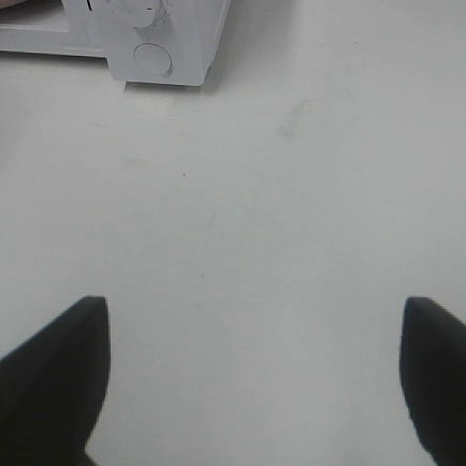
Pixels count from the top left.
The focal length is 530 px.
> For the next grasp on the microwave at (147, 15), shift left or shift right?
left
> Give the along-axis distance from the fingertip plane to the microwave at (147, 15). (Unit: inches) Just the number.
14.7
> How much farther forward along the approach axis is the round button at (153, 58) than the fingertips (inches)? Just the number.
16.3
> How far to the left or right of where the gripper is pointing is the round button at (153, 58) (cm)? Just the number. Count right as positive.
-8.8
